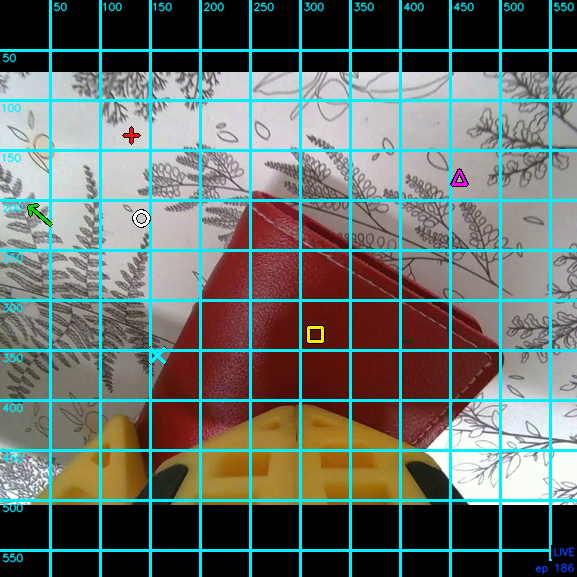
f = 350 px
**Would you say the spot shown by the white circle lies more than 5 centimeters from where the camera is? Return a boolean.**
True

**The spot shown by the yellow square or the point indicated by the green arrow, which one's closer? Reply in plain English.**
Comparing how far the point indicated by the green arrow and the spot shown by the yellow square are from the camera, the nearer is the spot shown by the yellow square.

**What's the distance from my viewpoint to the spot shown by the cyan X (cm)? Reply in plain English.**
Relative to the camera, the spot shown by the cyan X sits at a depth of 12.2 centimeters.

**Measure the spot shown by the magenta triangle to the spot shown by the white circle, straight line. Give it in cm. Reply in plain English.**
Going straight from the spot shown by the magenta triangle to the spot shown by the white circle covers 9.4 centimeters.

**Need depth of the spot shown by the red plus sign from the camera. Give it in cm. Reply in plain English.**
From where the picture was taken, the spot shown by the red plus sign is about 10.5 centimeters away.

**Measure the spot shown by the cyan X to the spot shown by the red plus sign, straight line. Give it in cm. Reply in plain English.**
As the crow flies, the spot shown by the cyan X to the spot shown by the red plus sign is 7.1 centimeters.

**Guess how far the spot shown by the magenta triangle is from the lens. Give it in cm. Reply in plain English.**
The distance between the lens and the spot shown by the magenta triangle is 9.1 centimeters.

